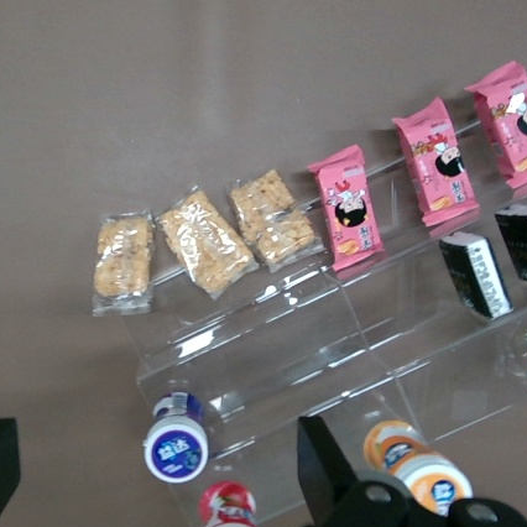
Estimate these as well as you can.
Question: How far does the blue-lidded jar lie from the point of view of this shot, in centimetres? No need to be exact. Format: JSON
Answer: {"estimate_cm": 41}

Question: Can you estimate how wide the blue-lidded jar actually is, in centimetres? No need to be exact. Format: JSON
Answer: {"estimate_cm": 5}

